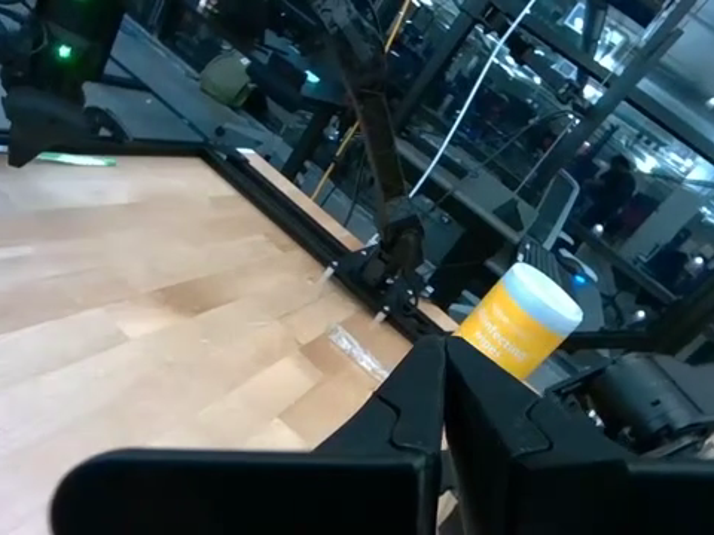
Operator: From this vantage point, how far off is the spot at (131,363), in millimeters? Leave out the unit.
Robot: 438
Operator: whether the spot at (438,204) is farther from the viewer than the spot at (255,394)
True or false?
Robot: True
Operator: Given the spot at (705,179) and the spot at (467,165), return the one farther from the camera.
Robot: spot at (705,179)
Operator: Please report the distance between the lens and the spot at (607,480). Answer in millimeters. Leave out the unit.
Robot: 37
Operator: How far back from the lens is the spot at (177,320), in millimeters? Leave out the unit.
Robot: 513
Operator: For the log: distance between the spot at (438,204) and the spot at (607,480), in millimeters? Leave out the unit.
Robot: 1123
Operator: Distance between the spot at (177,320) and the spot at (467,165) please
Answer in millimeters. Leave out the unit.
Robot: 1016
